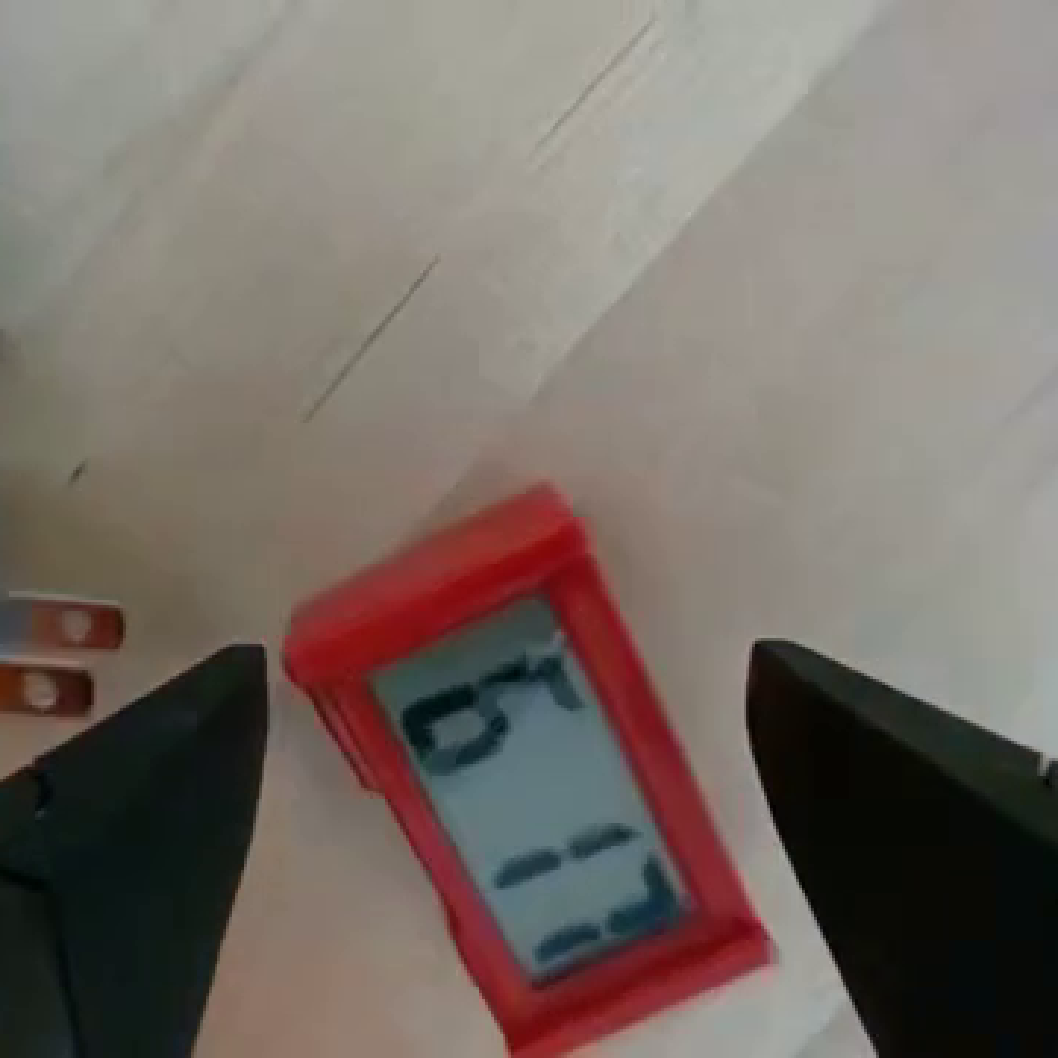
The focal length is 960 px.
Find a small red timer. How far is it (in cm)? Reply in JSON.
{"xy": [527, 771], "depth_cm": 11.2}
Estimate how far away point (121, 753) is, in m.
0.076
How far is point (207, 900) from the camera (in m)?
0.086
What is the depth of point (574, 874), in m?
0.115
